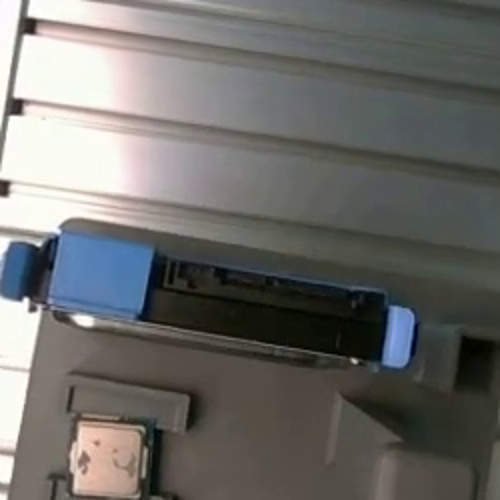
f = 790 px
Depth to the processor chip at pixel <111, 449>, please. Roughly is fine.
Around 35cm
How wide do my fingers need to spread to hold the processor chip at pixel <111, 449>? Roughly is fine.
Around 3cm
